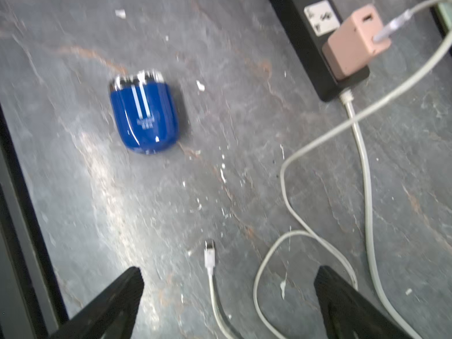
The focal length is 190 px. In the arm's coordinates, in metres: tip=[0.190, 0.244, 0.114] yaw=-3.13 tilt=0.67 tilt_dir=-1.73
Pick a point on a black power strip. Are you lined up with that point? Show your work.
Black power strip: pixel (309, 17)
Where the gripper would land if it went straight down: (216, 240)
Gap right in the image ~ 0.097 m
Gap up in the image ~ 0.229 m
Image right, in the arm's axes = (cos(yaw), sin(yaw)) = (cos(-3.13), sin(-3.13)) = (-1.000, -0.012)
Image up, in the arm's axes = (-sin(yaw), cos(yaw)) = (0.012, -1.000)
Move = gap right * image right + gap up * image up = 0.097 * (-1.000, -0.012) + 0.229 * (0.012, -1.000) = (-0.094, -0.230) m
New position = tip + move = (0.190, 0.244) + (-0.094, -0.230) = (0.096, 0.014) m
Distance to move = sqrt((-0.094)**2 + (-0.230)**2) = 0.248 m
Lined up (within 0.02 m)? 0.248 >= 0.02, so no
